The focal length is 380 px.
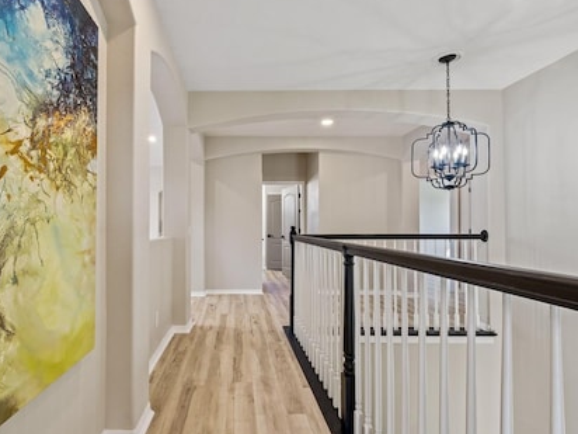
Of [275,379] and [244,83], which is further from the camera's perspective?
[244,83]

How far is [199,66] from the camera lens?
3381 millimetres

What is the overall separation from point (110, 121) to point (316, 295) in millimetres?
1837

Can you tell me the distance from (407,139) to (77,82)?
6.11 m

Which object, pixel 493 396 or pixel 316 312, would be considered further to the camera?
pixel 493 396

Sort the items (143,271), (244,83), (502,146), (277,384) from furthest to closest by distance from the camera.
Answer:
(502,146) → (244,83) → (277,384) → (143,271)

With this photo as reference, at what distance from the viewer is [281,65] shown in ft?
11.4

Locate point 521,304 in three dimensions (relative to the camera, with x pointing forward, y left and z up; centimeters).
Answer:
(428, -229, -88)

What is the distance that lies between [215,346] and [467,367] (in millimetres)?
2825

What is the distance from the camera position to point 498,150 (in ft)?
15.1

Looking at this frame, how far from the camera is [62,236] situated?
3.98ft

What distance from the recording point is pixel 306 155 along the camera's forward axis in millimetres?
7805

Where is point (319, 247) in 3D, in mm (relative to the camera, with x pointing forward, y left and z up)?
(2742, -188, -216)

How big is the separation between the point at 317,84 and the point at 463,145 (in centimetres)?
151

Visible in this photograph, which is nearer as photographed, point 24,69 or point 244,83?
point 24,69

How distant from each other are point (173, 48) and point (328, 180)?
4.26 metres

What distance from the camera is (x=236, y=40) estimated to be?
295 centimetres

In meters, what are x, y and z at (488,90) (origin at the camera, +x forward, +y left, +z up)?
(4.55, -2.14, 1.39)

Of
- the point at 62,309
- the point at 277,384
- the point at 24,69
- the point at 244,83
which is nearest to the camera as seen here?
the point at 24,69

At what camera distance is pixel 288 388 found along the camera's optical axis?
2.60 metres

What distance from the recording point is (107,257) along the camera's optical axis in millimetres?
1726

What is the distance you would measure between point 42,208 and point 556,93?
15.0 feet

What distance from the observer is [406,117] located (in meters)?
4.49
